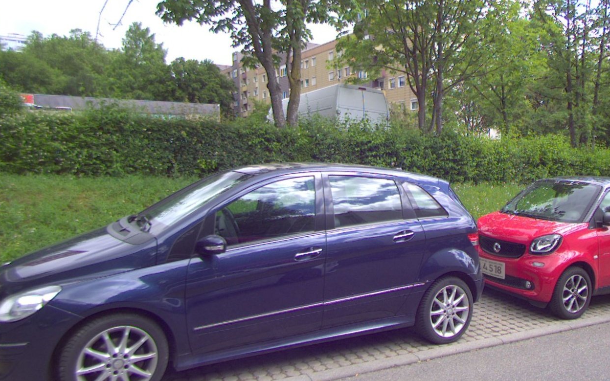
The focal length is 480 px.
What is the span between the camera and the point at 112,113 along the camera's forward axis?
358 inches

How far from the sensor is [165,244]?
341 centimetres

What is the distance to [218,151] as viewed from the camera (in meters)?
9.99

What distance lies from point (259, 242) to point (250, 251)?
125 mm

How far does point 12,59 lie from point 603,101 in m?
90.0

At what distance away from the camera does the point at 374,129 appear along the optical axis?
38.7 feet

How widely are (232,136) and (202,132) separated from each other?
0.59 metres

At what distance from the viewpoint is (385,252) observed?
13.3 ft

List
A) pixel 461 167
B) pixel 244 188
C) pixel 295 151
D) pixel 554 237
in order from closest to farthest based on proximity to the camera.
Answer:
1. pixel 244 188
2. pixel 554 237
3. pixel 295 151
4. pixel 461 167

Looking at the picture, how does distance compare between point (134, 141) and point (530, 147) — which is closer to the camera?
point (134, 141)

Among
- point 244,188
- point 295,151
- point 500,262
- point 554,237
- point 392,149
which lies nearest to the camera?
point 244,188

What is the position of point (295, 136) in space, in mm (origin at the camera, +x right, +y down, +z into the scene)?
(-180, -1146, 10683)

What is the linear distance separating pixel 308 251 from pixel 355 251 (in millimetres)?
415

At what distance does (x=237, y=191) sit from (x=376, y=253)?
1241 mm

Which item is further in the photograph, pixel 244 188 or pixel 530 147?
pixel 530 147

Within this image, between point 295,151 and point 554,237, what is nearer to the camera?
point 554,237

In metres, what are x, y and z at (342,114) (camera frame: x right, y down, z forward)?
(0.94, -1.81, 11.99)

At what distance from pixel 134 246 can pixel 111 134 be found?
626 cm

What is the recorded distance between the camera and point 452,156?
1306 centimetres

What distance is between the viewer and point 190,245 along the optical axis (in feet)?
11.4

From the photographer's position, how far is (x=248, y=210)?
5.16 m

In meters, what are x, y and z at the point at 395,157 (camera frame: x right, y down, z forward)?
(2.33, -0.82, 12.24)

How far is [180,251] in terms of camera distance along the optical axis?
136 inches
